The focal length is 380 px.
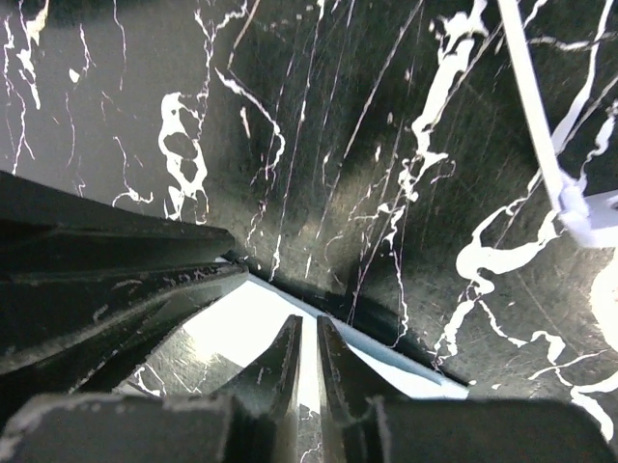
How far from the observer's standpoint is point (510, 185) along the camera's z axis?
11.6 cm

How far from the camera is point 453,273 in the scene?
13.8cm

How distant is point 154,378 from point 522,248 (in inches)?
10.26

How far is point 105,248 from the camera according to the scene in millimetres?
91

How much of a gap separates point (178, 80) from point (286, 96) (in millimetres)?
48

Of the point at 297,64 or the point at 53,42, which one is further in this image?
the point at 53,42

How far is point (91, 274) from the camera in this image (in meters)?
0.09

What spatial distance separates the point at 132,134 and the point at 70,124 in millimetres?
41

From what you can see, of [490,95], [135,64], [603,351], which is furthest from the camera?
[135,64]

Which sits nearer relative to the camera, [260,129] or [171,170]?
[260,129]

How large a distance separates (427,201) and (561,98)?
4.7 cm

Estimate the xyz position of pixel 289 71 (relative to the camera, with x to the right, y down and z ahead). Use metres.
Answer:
(-0.008, -0.056, 0.128)

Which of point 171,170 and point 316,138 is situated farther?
point 171,170

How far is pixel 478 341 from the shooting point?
148mm

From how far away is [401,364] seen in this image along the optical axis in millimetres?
156

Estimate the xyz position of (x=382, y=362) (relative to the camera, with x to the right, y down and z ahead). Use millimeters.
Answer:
(29, 53, 159)

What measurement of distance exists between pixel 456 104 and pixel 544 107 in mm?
23

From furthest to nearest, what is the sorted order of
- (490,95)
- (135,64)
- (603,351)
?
(135,64), (603,351), (490,95)

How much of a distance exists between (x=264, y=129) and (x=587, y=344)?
139 mm

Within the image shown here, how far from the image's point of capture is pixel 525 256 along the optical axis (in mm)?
124

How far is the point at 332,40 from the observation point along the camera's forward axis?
0.12 metres

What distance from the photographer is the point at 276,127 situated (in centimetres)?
14.0

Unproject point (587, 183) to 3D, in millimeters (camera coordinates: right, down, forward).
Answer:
(79, -15, 107)
